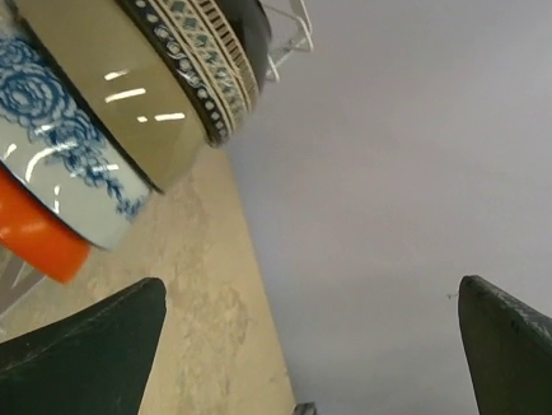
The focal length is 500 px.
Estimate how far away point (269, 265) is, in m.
0.758
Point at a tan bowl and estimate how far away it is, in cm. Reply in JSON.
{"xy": [101, 52], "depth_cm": 19.7}
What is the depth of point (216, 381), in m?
0.550
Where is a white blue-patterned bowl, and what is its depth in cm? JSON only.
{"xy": [3, 88], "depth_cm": 17.8}
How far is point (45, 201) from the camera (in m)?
0.180
